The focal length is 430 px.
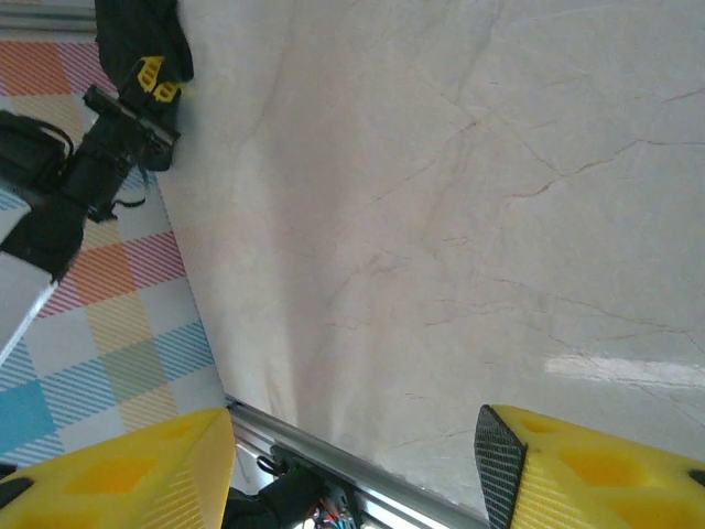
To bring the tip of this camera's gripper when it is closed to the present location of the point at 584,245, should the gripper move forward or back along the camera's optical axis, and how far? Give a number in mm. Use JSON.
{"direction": "forward", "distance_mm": 120}

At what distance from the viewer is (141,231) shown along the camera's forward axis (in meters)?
0.767

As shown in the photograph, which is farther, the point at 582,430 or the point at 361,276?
the point at 361,276

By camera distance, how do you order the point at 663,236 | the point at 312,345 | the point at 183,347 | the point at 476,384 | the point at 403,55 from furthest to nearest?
the point at 183,347 > the point at 312,345 > the point at 476,384 > the point at 403,55 > the point at 663,236

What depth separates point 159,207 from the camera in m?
0.788

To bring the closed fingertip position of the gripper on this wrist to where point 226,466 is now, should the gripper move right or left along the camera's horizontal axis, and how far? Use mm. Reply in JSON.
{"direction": "left", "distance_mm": 27}

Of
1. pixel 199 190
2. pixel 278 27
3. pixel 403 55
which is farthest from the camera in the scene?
pixel 199 190

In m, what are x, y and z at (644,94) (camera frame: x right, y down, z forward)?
(0.122, -0.071, 0.176)

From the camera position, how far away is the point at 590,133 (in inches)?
7.72

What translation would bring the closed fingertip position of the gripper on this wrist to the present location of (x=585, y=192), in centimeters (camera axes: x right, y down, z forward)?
(11.2, -7.0, 11.2)

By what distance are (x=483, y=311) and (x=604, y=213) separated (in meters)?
0.096

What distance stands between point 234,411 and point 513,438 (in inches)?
30.45

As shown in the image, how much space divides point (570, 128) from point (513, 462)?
18.0 cm

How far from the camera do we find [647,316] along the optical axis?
199 millimetres

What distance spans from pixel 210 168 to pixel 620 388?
48.4cm

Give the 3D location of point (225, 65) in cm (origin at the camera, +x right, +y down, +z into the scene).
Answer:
(-12.5, -20.5, 43.9)

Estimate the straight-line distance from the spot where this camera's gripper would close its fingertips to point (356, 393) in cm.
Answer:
34.2

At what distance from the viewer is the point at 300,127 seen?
369 millimetres

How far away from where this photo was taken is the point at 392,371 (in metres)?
0.365

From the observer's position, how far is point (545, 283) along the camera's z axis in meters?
0.235

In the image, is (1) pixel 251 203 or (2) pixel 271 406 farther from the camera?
(2) pixel 271 406

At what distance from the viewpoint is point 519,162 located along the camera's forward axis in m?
0.226

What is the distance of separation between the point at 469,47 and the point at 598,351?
0.568ft

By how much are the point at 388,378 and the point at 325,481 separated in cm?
22.7

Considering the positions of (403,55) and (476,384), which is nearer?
(403,55)

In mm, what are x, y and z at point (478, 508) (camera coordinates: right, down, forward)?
(101, 186, 330)

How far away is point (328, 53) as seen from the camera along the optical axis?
12.41 inches
